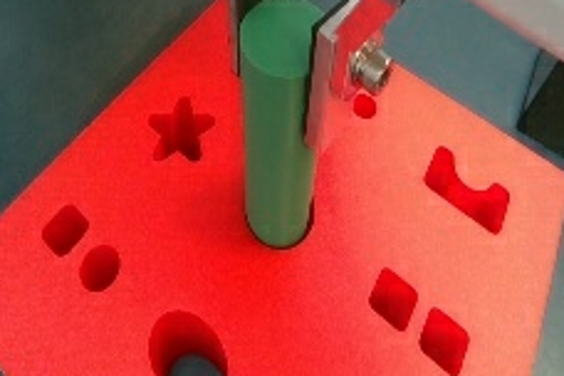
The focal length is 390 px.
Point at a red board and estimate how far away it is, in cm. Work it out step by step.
Location: (520, 345)
Edges: (5, 210), (540, 324)
Size in the image = √((540 - 5)² + (324 - 210)²) = 547 px
True size ≈ 25.7 cm
Depth = focal length · true size / size in the image = 390 · 25.7 / 547 = 18.3 cm
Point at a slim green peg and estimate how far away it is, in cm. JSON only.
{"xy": [283, 137], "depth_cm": 13.9}
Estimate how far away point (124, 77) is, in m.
0.256
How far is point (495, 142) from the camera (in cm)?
22.3
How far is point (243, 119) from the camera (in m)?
0.148
